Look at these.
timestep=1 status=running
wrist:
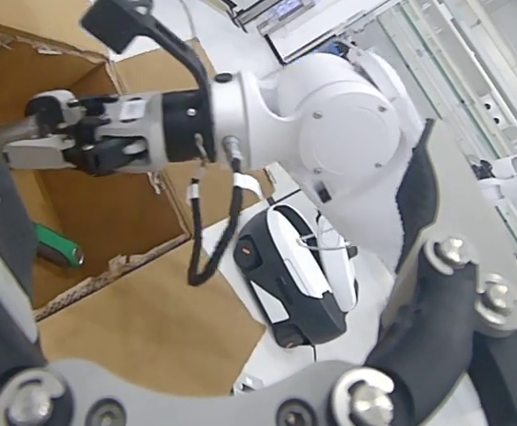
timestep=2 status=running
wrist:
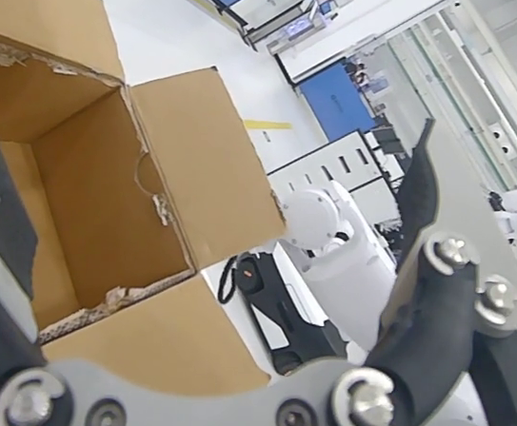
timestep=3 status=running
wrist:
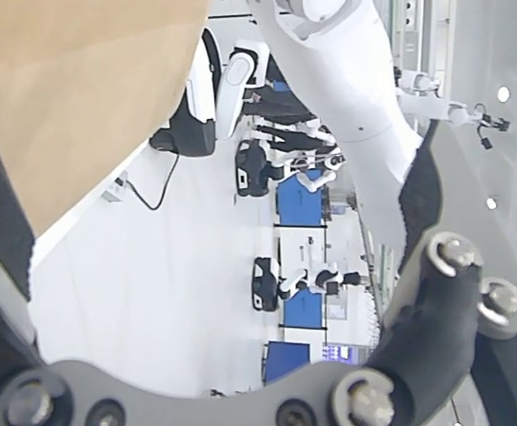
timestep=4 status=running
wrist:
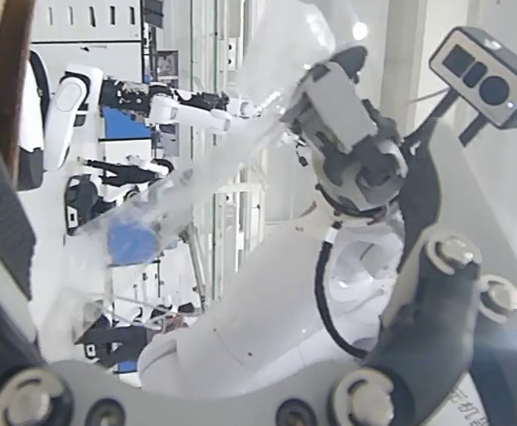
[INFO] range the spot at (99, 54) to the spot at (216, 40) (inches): 181.5
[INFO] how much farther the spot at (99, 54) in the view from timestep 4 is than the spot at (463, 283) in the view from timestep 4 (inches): 105.5
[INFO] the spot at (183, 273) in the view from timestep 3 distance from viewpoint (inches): 125.0
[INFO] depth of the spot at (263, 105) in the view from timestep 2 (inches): 188.1
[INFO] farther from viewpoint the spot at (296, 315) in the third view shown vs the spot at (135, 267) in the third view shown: spot at (296, 315) in the third view shown
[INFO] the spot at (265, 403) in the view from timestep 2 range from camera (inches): 2.7
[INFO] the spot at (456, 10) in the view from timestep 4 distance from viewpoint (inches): 208.2
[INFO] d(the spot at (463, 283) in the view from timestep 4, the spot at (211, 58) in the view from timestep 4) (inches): 297.9
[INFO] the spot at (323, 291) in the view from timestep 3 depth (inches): 250.8
